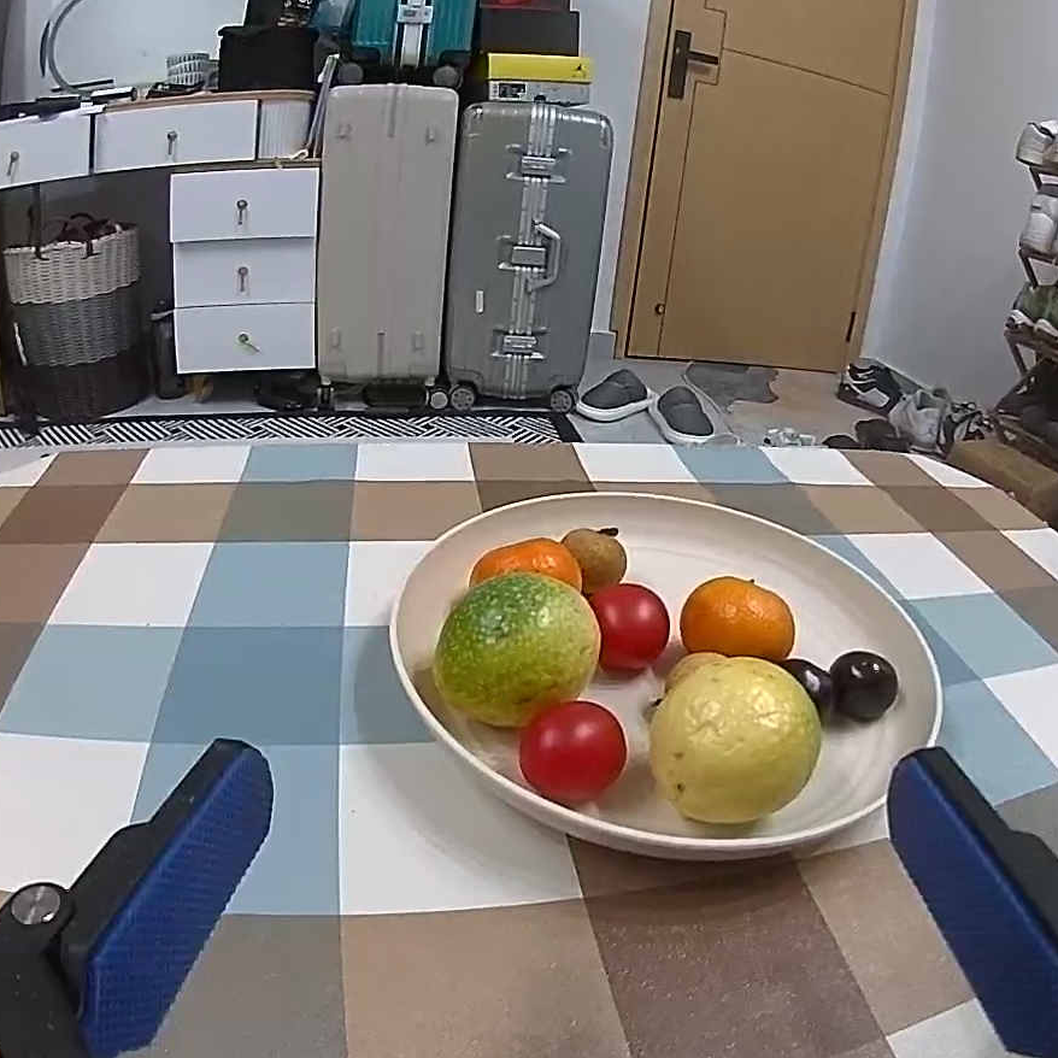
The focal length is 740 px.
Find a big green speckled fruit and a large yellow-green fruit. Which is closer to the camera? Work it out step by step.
Big green speckled fruit: pixel (522, 639), depth ≈ 23.9 cm
Large yellow-green fruit: pixel (735, 736), depth ≈ 20.8 cm
Comparison: 20.8 < 23.9
Answer: large yellow-green fruit
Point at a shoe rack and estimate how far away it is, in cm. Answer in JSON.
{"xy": [1051, 182], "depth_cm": 155.8}
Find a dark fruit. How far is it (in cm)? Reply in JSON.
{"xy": [863, 677], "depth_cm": 27.1}
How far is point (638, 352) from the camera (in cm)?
249.2
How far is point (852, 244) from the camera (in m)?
2.42
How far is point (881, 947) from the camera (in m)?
0.19
